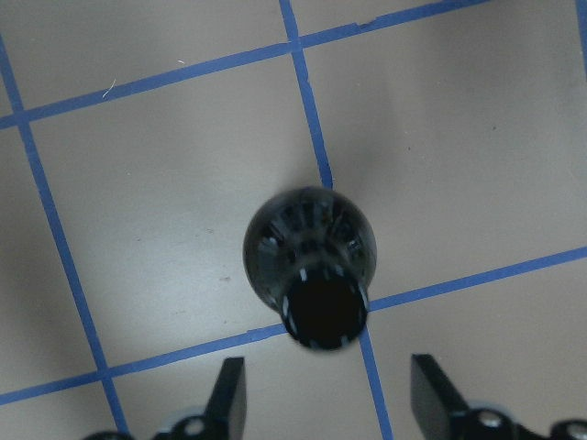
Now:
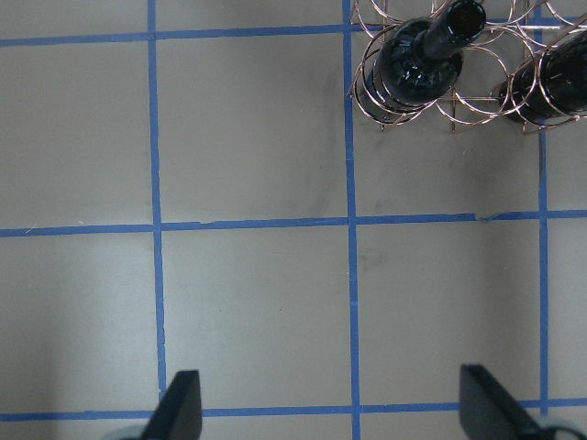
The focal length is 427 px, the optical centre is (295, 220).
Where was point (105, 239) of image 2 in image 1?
[223, 80]
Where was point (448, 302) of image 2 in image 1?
out of view
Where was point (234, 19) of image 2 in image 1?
out of view
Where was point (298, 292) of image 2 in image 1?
[516, 97]
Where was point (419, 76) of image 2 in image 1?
out of view
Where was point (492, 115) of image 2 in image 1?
out of view
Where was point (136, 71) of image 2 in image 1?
out of view
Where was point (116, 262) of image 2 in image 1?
[247, 111]
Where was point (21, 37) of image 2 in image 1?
out of view
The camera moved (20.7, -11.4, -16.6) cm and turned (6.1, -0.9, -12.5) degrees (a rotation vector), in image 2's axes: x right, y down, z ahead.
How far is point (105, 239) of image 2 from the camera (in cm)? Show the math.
In image 1: (223, 80)
Lens distortion: small
With the camera's turn undone = (223, 80) rotated by (-6.1, 0.9, 12.5) degrees = (258, 118)
Parallax in x = 258 − 105 = 153 px
Pixels from centre = 258 − 295 = -37 px
Depth = (focal length × move right − pixels from centre × move ahead) / parallax = (427 × 20.7 − (-37) × (-16.6)) / 153 = (8838.9 − 614.2) / 153 = 8224.7 / 153 = 53.8 cm
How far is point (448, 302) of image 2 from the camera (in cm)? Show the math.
In image 1: out of view, so can't triangulate
Depth by eye ≈ 53.7 cm
